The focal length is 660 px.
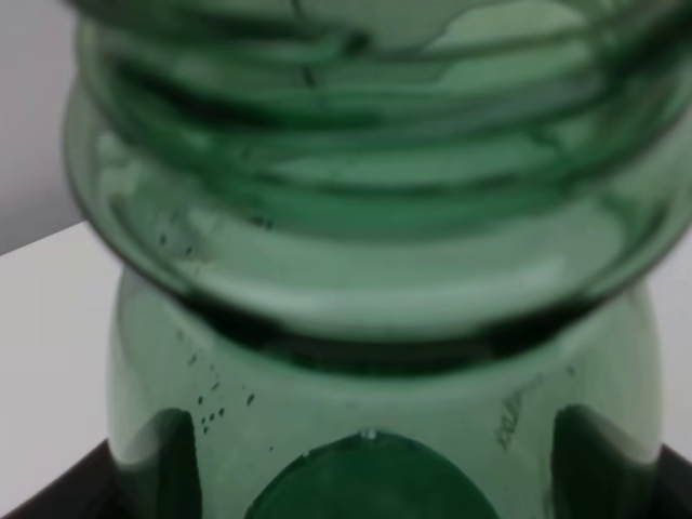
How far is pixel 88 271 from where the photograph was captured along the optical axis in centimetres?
30.8

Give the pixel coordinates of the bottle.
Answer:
(368, 270)
